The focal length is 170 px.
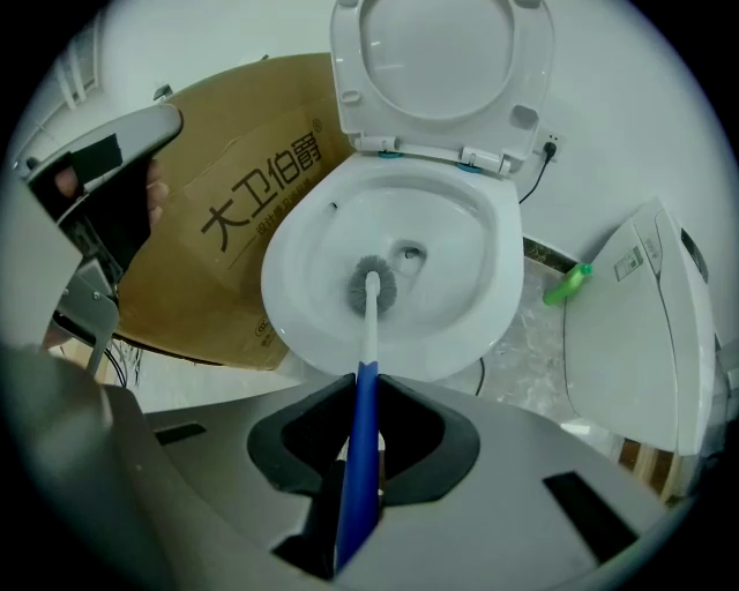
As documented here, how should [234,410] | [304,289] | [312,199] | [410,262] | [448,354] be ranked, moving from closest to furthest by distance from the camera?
[234,410] → [448,354] → [304,289] → [312,199] → [410,262]

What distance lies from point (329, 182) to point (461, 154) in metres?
0.248

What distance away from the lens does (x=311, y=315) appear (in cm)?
18.2

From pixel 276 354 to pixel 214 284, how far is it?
0.311 m

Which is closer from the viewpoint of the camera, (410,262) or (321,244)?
(321,244)

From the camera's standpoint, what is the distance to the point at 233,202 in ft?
0.802

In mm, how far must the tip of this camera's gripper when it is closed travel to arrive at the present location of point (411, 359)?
56

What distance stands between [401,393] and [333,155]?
55.1cm

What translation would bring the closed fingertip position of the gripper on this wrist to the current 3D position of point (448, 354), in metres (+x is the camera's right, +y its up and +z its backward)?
(0.075, -0.001, -0.033)

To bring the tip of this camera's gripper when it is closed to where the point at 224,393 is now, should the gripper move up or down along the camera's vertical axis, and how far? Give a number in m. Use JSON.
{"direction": "down", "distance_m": 0.325}

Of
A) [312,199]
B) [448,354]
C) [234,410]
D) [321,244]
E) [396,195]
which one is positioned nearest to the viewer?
[234,410]

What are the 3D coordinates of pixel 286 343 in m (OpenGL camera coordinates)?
(-0.084, -0.051, -0.163)

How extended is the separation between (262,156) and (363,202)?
22.6 centimetres

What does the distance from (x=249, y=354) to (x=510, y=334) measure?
79.3cm

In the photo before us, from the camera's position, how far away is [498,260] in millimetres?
175

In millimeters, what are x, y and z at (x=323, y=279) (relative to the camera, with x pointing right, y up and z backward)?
(-80, 22, -293)

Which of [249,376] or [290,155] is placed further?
[249,376]

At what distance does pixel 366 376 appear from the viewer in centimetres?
10.8

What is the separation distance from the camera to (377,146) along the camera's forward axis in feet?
0.936

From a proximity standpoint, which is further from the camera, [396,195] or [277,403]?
[396,195]

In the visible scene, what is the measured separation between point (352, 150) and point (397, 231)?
0.327 m

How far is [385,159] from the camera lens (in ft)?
1.005

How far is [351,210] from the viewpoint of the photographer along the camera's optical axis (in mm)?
347

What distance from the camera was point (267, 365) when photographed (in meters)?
0.467

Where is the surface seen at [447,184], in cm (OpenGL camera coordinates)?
(14.3, 20.2, -27.7)

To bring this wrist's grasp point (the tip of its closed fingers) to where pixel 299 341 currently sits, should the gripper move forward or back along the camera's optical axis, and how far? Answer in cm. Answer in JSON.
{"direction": "forward", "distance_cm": 5.7}

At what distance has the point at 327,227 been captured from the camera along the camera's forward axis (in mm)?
318
